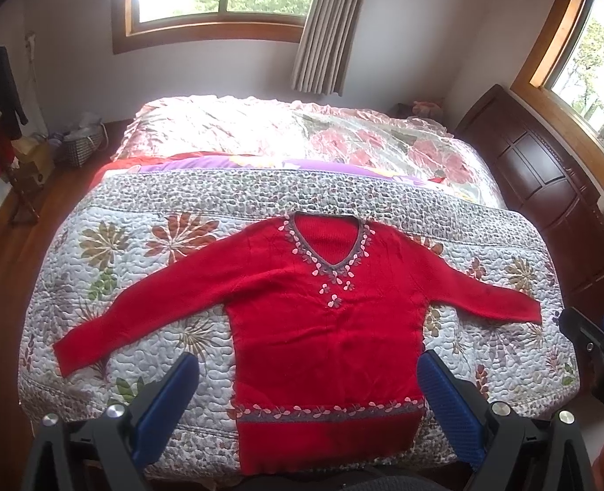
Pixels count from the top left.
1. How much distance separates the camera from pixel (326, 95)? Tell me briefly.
Close to 1.88 metres.
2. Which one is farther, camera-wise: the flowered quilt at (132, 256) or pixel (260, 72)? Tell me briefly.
pixel (260, 72)
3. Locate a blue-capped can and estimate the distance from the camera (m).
The camera can't see the blue-capped can from here.
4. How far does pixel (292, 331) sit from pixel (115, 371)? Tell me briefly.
Straight line: 0.38 metres.
